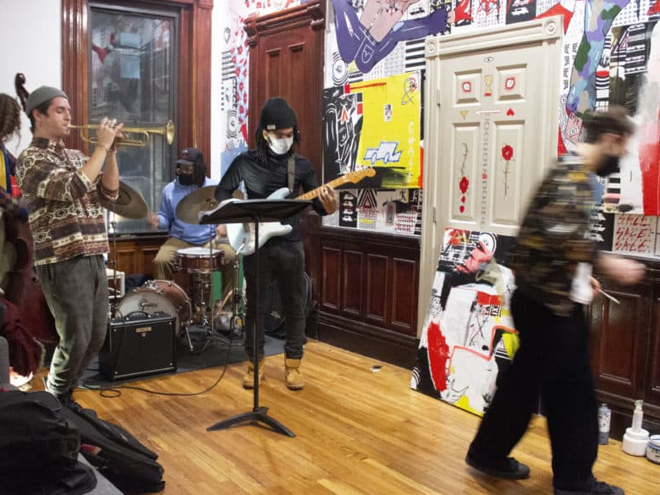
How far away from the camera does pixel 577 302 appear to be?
9.41 ft

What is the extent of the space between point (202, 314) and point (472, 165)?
2.41 metres

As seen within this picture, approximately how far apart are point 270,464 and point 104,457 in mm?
898

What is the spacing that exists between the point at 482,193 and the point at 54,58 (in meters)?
3.79

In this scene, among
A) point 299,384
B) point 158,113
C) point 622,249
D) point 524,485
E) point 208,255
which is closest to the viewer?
point 524,485

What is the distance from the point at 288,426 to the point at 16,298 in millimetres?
2069

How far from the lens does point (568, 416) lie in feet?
9.61

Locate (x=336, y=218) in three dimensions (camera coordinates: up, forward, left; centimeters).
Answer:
(22, 559, -5)

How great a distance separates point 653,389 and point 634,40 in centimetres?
171

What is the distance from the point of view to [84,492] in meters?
2.05

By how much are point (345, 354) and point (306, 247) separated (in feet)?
3.16

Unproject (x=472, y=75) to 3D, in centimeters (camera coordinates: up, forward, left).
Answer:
(104, 440, -86)

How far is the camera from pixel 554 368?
2916 millimetres

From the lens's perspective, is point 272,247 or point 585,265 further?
point 272,247

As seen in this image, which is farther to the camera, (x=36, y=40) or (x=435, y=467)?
(x=36, y=40)

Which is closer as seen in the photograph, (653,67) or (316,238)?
(653,67)

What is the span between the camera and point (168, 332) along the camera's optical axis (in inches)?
187

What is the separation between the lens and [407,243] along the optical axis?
16.1 ft

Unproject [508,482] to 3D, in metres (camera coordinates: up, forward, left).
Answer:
(-1.03, 3.19, -0.79)

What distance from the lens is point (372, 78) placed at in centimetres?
516

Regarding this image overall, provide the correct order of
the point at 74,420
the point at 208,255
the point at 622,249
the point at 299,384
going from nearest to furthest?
the point at 74,420 → the point at 622,249 → the point at 299,384 → the point at 208,255

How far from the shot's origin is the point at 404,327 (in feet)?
16.3

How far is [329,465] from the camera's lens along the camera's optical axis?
10.9ft
